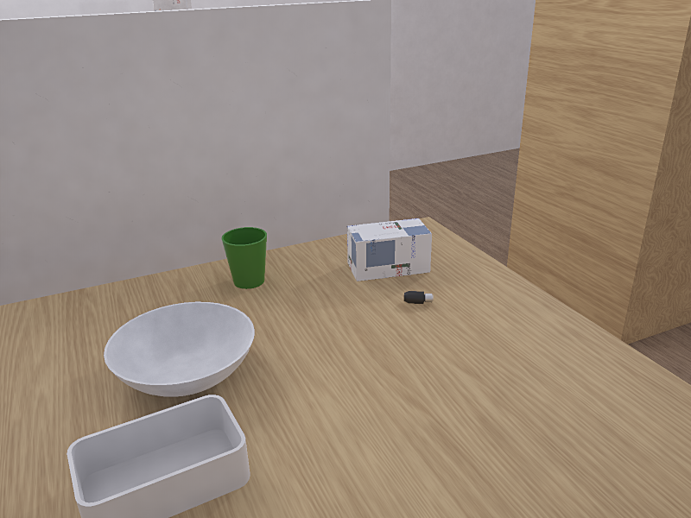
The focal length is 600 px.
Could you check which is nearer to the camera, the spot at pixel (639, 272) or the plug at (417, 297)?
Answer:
The plug at (417, 297)
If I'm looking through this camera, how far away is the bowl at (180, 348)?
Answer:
82.9 cm
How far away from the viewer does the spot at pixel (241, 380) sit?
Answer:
77.3 cm
